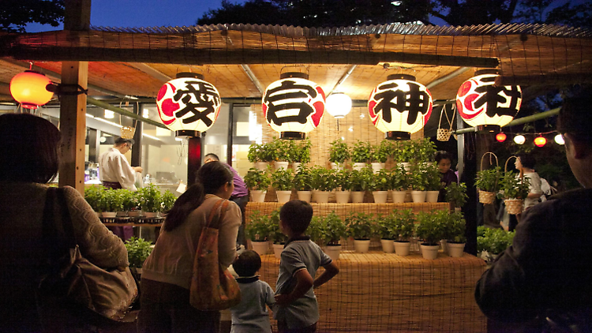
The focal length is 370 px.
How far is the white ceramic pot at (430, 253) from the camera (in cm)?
536.3
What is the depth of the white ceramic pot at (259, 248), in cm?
549.6
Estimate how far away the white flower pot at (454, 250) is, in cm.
550.4
